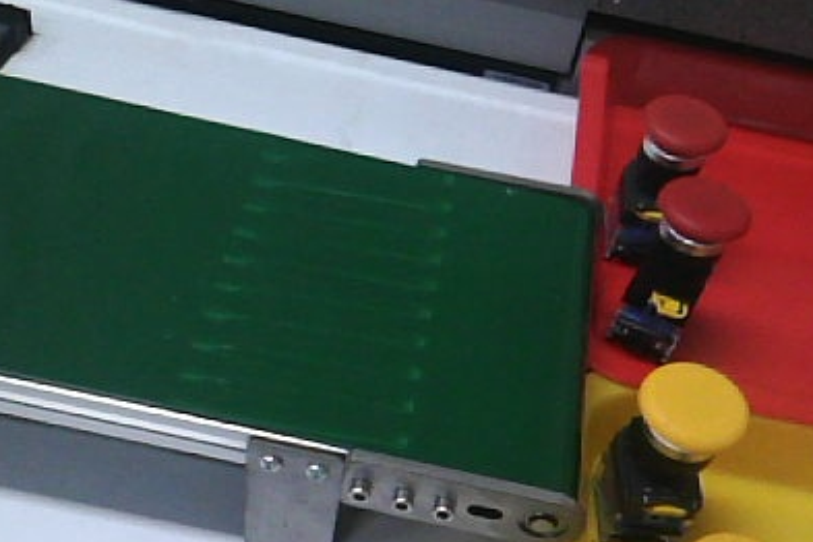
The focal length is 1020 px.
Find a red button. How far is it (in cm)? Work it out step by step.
Position in the image: (685, 127)
Edges: (648, 127), (727, 127)
Span in the image = 727 - 648 = 79 px
True span ~ 3.5 cm
Distance from the camera = focal length * true span / span in the image = 1020 * 3.5 / 79 = 45.2 cm
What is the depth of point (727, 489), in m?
0.420
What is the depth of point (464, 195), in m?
0.412
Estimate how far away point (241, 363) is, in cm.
34.8
